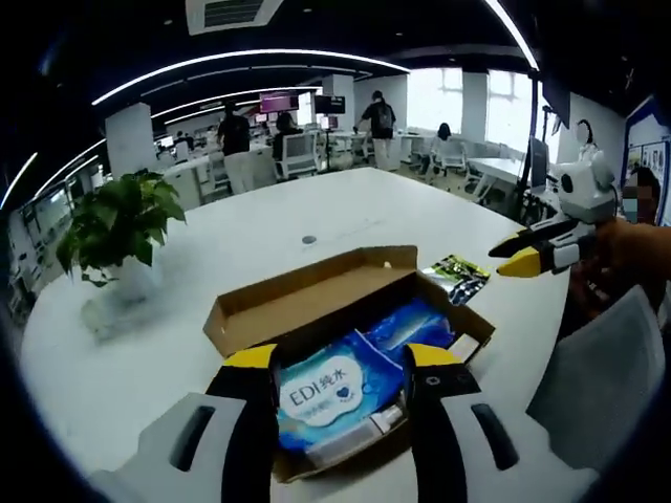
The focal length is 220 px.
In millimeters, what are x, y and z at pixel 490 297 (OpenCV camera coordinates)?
(302, 98, 377)

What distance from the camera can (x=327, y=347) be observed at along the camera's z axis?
0.267 meters

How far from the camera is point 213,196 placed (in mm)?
2791

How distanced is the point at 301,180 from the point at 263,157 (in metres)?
2.065

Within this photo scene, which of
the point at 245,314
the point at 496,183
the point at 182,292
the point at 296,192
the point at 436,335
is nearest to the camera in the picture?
the point at 436,335

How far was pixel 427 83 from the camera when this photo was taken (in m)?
4.181

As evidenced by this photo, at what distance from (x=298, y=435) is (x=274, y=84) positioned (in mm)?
7505

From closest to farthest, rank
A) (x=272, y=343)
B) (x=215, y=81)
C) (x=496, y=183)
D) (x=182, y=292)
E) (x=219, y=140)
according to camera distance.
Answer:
1. (x=272, y=343)
2. (x=182, y=292)
3. (x=496, y=183)
4. (x=219, y=140)
5. (x=215, y=81)

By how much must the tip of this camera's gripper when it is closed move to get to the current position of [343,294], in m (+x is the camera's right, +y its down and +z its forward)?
(0.002, 0.019, 0.207)

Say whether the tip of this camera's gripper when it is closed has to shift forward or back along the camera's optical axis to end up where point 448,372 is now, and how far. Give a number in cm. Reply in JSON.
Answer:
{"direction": "back", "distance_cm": 4.8}

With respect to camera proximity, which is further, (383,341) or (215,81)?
(215,81)

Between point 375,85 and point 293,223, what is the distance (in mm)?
6839

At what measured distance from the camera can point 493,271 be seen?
17.41 inches

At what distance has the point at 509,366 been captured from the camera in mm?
244

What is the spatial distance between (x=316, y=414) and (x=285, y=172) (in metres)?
2.745

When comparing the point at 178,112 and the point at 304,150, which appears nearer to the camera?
the point at 304,150

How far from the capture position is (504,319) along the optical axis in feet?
1.066

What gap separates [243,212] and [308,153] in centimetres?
223.0

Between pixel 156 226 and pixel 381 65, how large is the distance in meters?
6.686

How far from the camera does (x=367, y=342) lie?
26.3 cm

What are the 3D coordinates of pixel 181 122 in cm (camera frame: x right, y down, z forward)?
(-454.0, -357.7, 419.5)

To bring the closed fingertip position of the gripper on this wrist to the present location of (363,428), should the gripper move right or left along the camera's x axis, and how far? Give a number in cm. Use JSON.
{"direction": "right", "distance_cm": 2.3}

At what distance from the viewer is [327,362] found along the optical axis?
0.834ft

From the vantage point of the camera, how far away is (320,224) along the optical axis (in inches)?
25.62

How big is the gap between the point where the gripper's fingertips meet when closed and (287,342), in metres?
0.145

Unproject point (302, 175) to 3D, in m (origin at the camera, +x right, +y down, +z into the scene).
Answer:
(-0.539, -0.970, 2.769)

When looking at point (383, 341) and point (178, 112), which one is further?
point (178, 112)
